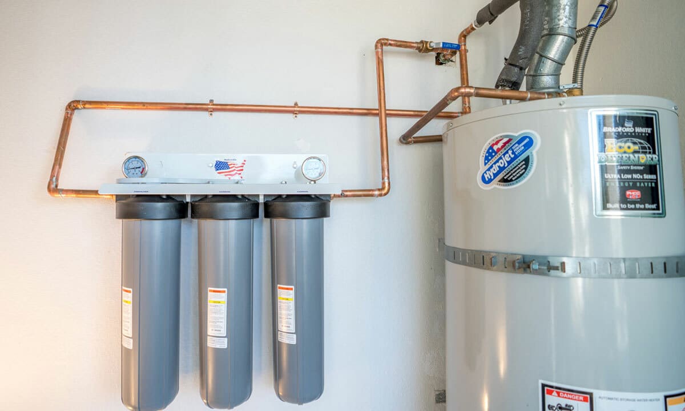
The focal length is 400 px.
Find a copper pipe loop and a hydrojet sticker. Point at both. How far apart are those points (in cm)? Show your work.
Copper pipe loop: at (253, 107), depth ≈ 122.6 cm
Hydrojet sticker: at (507, 160), depth ≈ 87.7 cm
Offset in the image plane ≈ 67.5 cm
Depth offset = 122.6 - 87.7 = 34.9 cm
Total distance = sqrt(offset in the image plane^2 + depth offset^2) = sqrt(67.5^2 + 34.9^2) = 76.0 cm
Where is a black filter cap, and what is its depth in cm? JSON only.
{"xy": [150, 208], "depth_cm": 103.3}
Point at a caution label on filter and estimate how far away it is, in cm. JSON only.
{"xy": [127, 317], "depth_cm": 104.5}
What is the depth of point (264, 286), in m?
1.225
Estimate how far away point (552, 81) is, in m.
1.040
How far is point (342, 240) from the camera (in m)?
1.276
